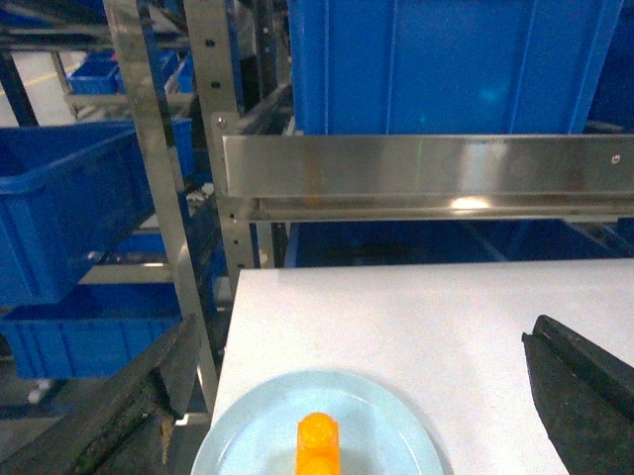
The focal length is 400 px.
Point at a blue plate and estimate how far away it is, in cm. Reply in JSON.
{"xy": [248, 439], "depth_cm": 32.5}
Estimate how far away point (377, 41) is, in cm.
38.8
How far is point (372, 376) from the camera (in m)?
0.380
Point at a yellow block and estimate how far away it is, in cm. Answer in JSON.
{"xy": [319, 445], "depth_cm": 26.7}
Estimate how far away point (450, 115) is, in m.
0.424
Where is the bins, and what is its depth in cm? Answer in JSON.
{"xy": [59, 213], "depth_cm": 52.2}
